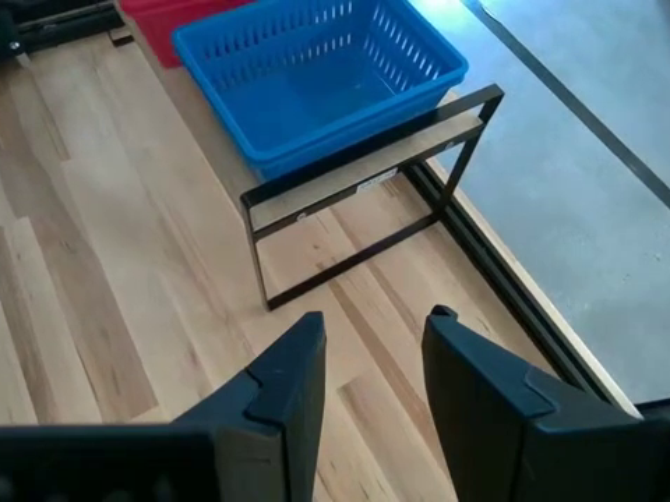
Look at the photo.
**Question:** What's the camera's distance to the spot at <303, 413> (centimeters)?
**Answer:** Approximately 6.9 cm.

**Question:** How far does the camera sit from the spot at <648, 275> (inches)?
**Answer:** Maybe 57.1 in.

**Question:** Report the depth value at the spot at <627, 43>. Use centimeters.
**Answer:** Looks like 196.1 cm.

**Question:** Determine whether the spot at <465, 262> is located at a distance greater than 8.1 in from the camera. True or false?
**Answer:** true

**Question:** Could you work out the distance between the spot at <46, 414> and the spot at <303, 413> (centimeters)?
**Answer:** I get 39.3 cm.

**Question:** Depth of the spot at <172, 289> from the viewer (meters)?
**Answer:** That's 0.425 m.

